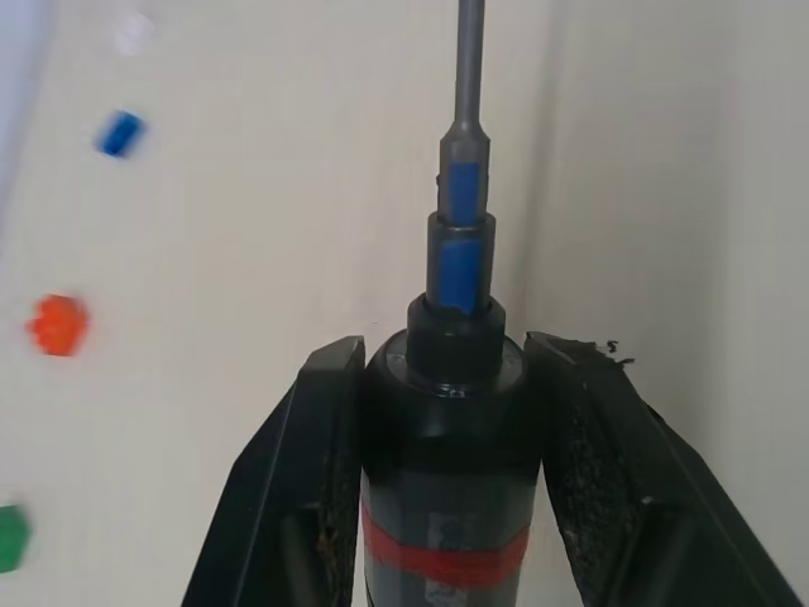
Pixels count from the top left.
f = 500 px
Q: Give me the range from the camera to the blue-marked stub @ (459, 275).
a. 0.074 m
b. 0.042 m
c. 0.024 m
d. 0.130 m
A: a
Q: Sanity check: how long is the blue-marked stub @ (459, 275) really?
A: 0.010 m
